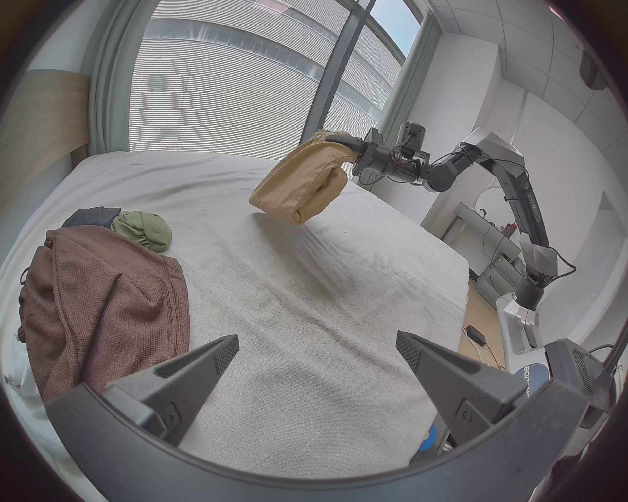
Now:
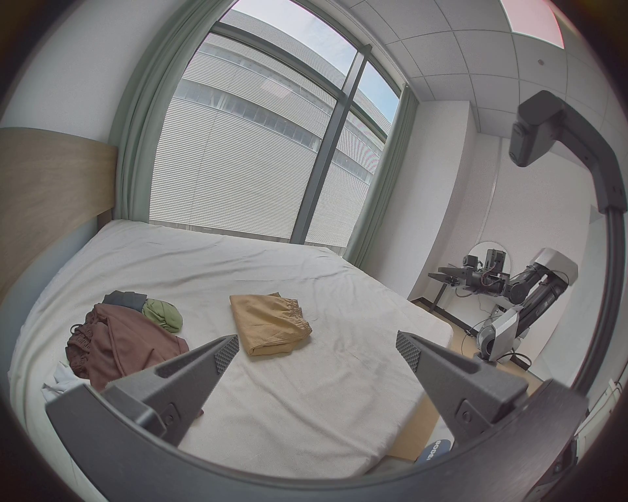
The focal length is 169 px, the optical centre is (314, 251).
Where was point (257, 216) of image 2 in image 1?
[256, 132]
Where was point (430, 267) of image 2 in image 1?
[440, 203]
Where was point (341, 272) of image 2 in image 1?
[356, 192]
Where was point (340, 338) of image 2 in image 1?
[377, 253]
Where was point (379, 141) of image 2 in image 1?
[394, 63]
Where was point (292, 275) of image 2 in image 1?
hidden
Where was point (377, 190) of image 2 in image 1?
[392, 112]
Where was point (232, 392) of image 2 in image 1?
[257, 328]
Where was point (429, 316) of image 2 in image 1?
[447, 247]
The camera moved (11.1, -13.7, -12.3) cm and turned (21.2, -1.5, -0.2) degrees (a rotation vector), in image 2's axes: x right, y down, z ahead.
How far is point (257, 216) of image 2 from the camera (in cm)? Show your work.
Same point in image 1: (256, 132)
Lens distortion: too large to triangulate
Depth ≈ 149.3 cm
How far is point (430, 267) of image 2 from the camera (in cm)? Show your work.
Same point in image 1: (440, 203)
Lens distortion: too large to triangulate
Depth ≈ 204.1 cm
